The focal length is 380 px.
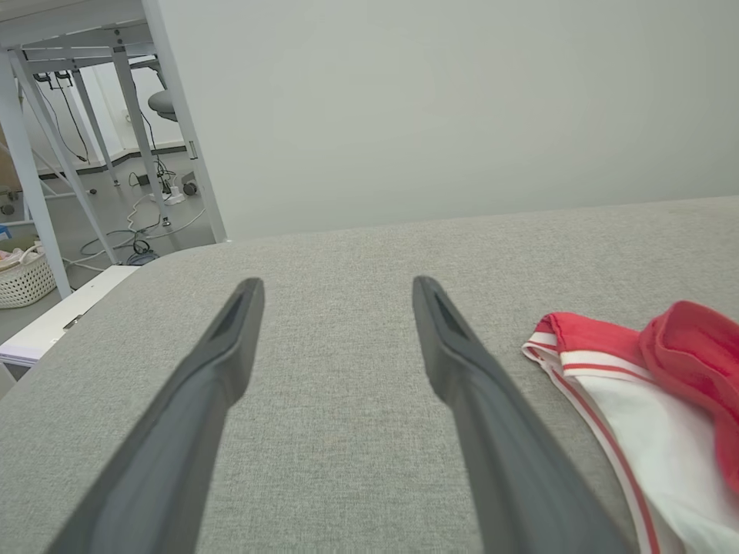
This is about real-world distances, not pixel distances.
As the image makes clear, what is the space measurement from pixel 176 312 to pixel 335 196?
434 millimetres

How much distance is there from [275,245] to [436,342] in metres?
0.417

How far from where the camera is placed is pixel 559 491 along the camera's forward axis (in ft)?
0.191

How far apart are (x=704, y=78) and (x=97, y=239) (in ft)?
6.421

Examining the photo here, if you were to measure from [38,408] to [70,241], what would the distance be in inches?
66.47

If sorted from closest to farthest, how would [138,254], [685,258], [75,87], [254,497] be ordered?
[254,497] → [685,258] → [138,254] → [75,87]

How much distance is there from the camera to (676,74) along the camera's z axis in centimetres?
61.1

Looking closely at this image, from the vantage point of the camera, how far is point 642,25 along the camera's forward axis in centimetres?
57.4

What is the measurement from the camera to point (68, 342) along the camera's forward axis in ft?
1.179

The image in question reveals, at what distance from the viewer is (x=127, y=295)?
1.389 feet

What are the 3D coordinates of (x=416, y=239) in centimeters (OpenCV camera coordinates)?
(5.5, -4.5, 44.7)

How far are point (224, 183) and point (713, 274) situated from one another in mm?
714

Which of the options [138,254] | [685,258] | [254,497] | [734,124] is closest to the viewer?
[254,497]

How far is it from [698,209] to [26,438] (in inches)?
27.44

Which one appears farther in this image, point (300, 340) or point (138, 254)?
point (138, 254)

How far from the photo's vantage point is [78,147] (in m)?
2.210

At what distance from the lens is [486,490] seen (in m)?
0.065

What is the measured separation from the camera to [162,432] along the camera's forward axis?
0.194 feet

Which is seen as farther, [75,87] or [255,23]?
[75,87]

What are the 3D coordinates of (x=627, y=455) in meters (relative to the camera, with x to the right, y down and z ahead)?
(0.128, 0.089, 0.200)

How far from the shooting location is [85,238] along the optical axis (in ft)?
5.095

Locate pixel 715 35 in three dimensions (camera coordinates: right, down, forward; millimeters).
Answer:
(521, -363, 580)

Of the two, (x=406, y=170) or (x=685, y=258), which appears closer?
(x=685, y=258)
